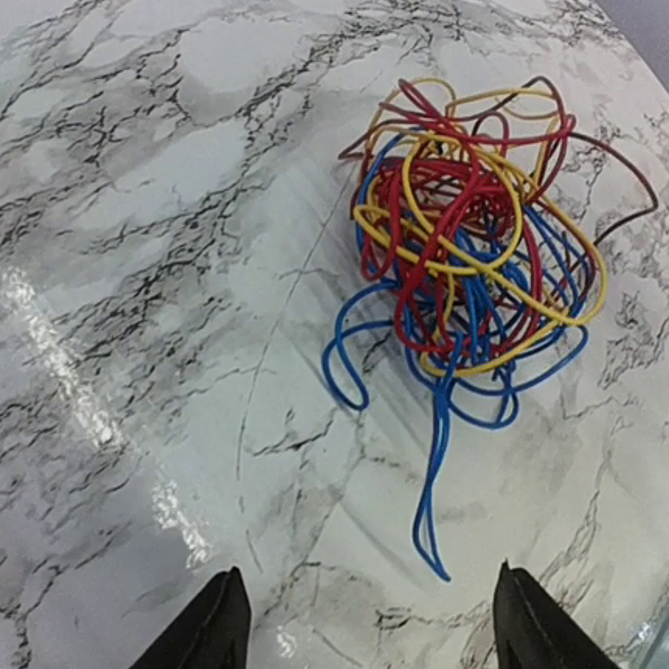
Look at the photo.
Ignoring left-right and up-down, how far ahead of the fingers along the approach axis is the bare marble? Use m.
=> 0.084 meters.
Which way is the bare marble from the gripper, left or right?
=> Left.
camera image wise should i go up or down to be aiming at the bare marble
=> Up.
